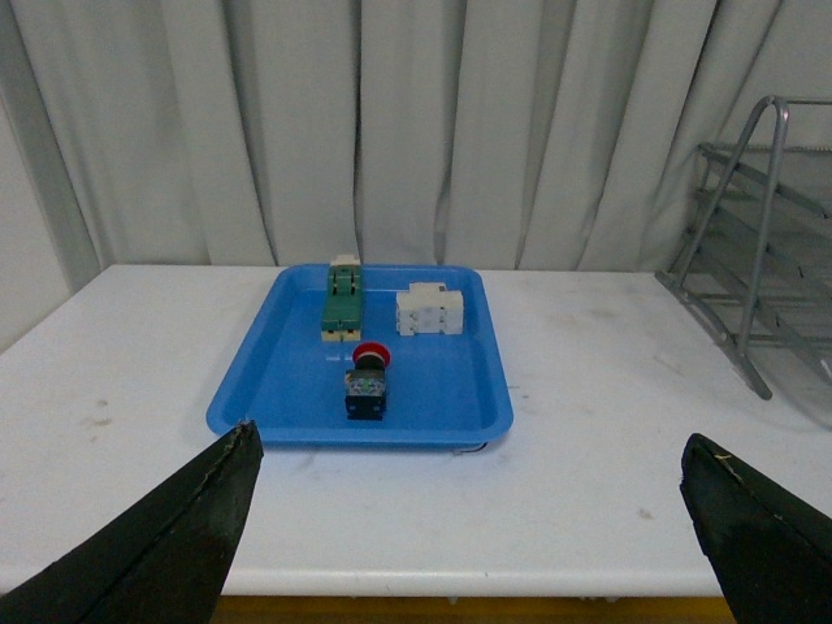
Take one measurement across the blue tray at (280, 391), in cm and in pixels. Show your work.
True size ≈ 26.2 cm
Opposite edges: (238, 351), (500, 360)
Size in the image = √((500 − 238)² + (360 − 351)²) = 262 px
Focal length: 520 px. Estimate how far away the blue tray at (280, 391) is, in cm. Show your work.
Depth = focal length × true size / size in the image = 520 × 26.2 / 262 = 52.0 cm
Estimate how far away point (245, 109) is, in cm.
62.0
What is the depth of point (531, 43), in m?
0.570
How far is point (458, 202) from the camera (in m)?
0.667
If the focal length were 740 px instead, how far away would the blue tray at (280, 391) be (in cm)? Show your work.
Depth = focal length × true size / size in the image = 740 × 26.2 / 262 = 74.0 cm
